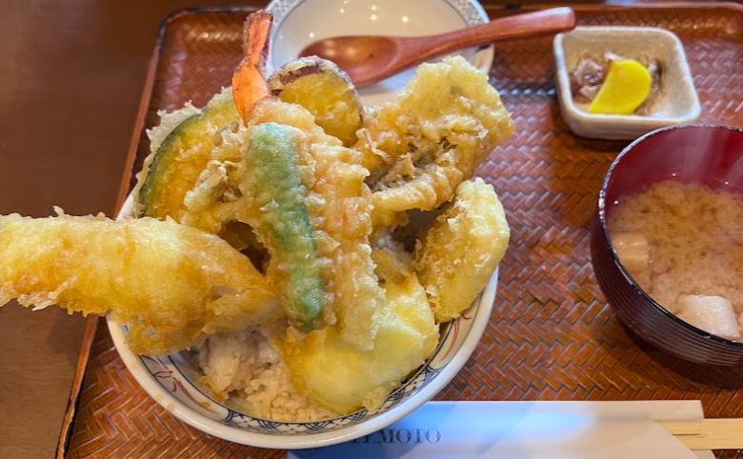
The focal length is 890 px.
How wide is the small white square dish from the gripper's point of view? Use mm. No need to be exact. about 78 mm
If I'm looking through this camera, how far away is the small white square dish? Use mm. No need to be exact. about 503 mm
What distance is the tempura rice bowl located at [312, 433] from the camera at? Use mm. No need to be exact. about 342 mm
